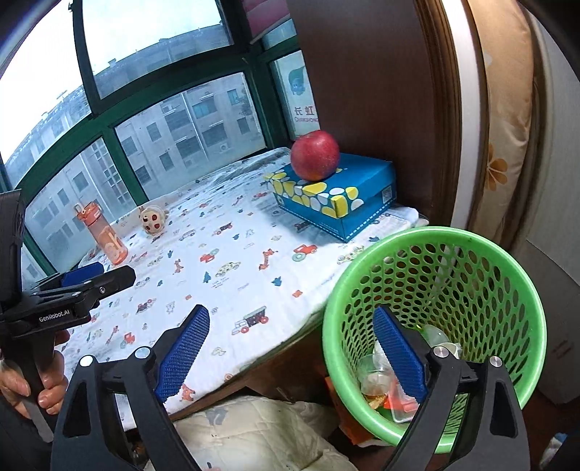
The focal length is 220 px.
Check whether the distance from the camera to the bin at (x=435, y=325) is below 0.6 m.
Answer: yep
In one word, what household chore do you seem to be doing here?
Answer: Tidying
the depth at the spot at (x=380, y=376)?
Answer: Roughly 0.285 m from the viewpoint.
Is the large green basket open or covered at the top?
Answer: The green basket is open at the top.
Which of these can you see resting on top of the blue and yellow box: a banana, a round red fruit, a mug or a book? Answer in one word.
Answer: Fruit
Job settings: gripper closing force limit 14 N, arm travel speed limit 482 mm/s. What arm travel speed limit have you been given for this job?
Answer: 482 mm/s
